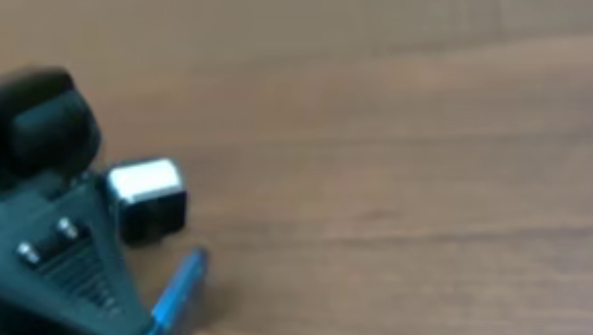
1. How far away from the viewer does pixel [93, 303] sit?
Roughly 29.2 centimetres.
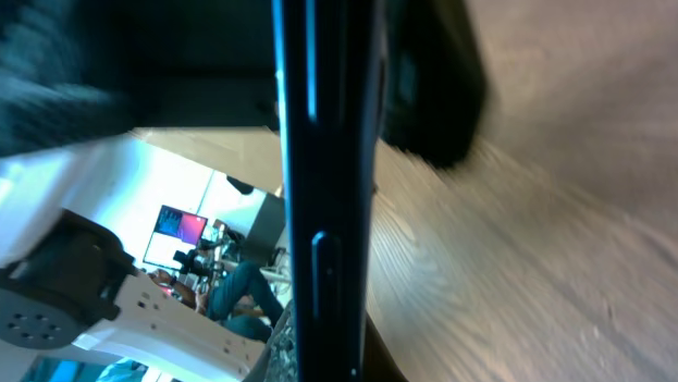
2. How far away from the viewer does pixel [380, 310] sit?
Roughly 53.3 centimetres.
